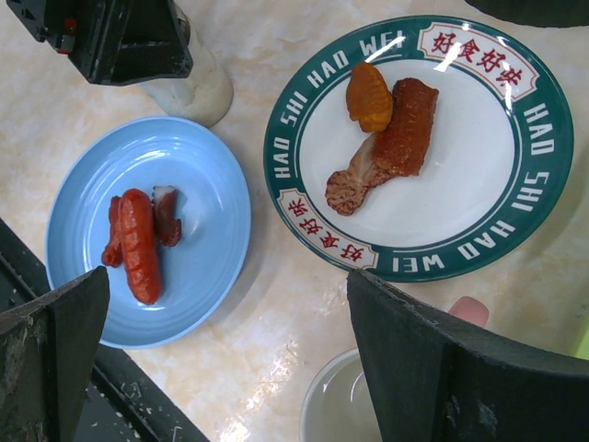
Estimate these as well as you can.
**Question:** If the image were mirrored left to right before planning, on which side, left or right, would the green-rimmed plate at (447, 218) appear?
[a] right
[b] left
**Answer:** b

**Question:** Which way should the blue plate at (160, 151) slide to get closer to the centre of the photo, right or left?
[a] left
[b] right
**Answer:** b

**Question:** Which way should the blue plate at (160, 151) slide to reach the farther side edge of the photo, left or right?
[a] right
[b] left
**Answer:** a

